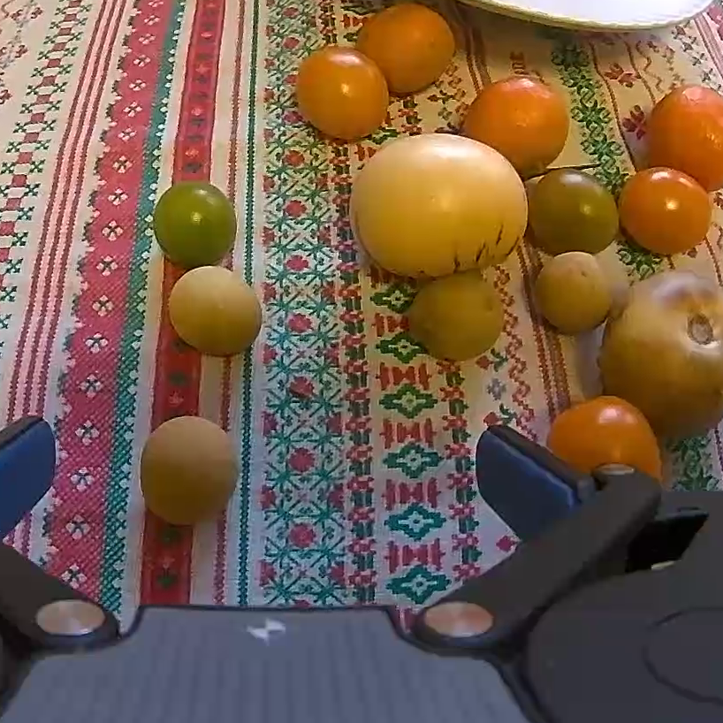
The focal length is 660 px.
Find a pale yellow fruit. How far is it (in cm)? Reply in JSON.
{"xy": [435, 202], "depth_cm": 17.9}
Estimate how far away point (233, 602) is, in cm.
16.4
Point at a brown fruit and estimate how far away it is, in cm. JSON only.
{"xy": [675, 350], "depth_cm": 15.9}
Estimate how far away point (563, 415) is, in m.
0.167
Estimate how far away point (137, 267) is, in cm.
22.1
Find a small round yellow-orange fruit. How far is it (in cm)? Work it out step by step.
Pixel: (189, 470)
Opposite edges: (140, 471), (238, 471)
Span in pixels = 238 - 140 = 98 px
Actual span ≈ 2.6 cm
Distance = focal length · actual span / span in pixels = 660 · 2.6 / 98 = 17.5 cm
